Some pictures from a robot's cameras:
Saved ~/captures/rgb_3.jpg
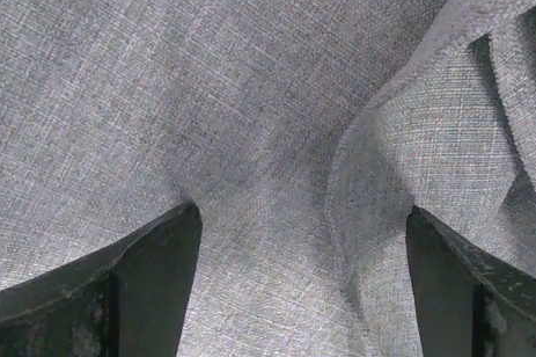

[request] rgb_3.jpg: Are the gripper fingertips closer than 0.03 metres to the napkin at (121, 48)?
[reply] No
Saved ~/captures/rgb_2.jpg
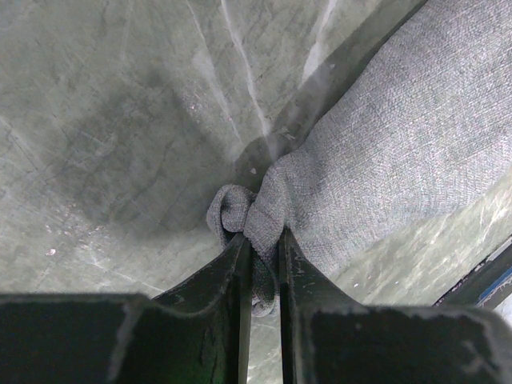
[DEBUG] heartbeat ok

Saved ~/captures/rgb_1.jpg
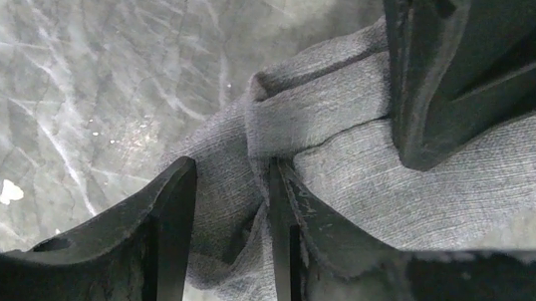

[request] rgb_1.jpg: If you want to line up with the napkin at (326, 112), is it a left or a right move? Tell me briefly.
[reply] Going by the photo, right.
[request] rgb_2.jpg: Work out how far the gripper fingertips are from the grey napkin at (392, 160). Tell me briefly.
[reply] The gap is 0.06 metres.
